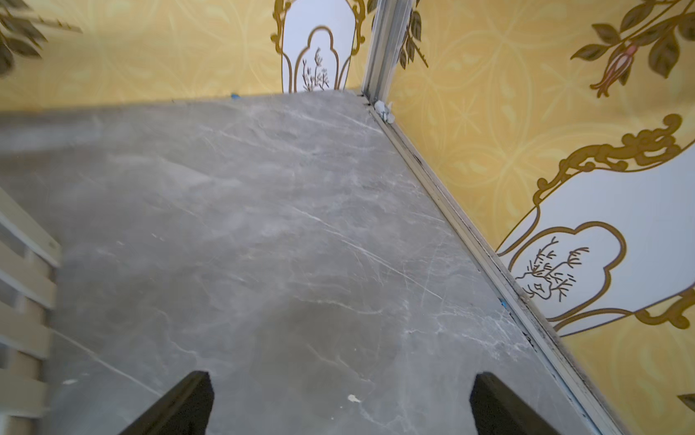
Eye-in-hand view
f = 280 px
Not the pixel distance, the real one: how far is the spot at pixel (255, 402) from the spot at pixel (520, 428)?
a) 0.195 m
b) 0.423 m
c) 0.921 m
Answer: a)
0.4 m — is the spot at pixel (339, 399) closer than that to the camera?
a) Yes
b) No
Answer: a)
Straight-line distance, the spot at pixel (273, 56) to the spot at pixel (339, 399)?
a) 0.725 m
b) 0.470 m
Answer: b)
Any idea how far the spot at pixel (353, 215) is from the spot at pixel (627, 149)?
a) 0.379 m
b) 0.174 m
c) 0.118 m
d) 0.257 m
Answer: d)
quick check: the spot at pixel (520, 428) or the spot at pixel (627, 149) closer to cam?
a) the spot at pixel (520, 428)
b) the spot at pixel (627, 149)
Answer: a)
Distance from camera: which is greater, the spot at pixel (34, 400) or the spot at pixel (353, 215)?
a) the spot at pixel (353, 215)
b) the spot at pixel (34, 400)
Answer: a)
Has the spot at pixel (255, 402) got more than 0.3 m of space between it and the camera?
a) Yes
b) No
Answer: b)
